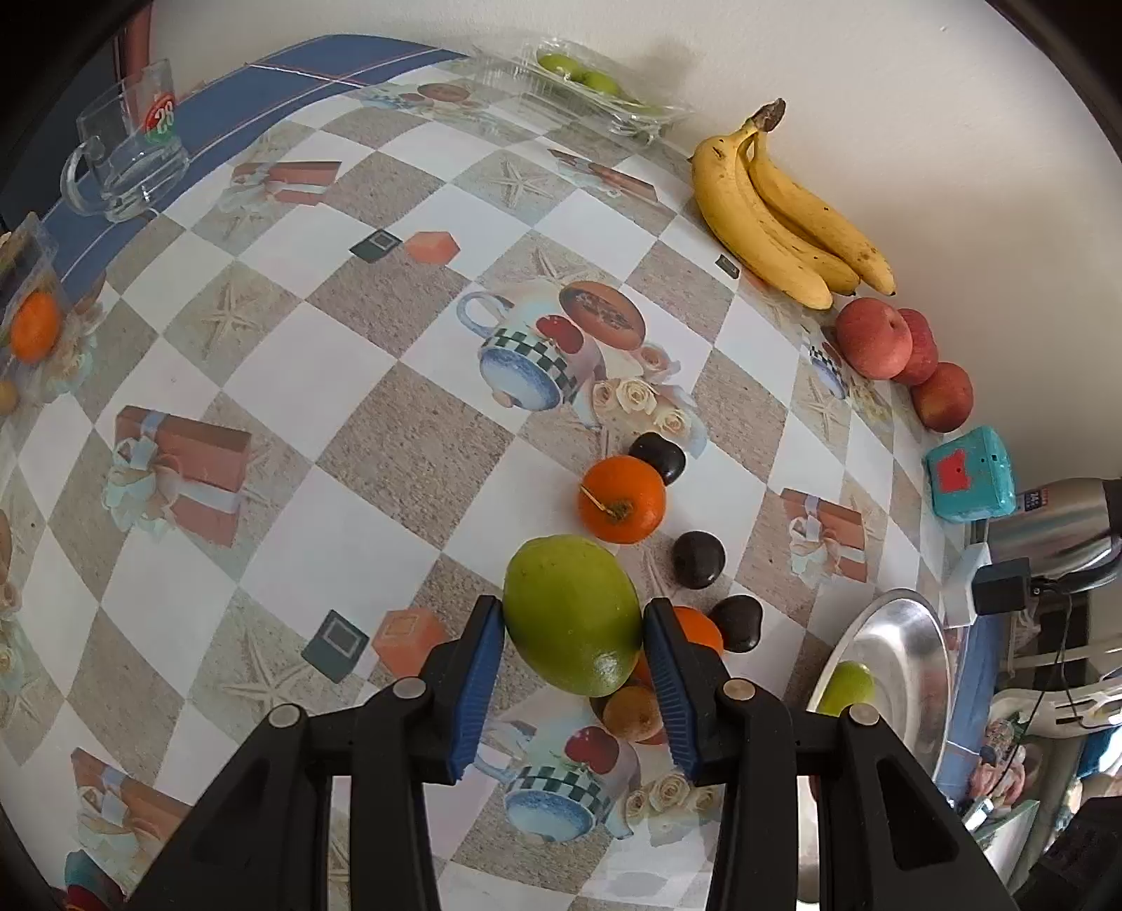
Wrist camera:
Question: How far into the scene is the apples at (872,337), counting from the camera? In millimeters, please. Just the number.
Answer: 273

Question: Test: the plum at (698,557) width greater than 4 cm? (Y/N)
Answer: N

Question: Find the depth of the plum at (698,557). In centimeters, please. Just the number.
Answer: 18.9

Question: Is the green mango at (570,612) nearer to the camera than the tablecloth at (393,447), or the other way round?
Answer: green mango

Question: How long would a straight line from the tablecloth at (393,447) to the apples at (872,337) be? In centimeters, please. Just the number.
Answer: 35.6

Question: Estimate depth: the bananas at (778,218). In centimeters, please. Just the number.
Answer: 29.5

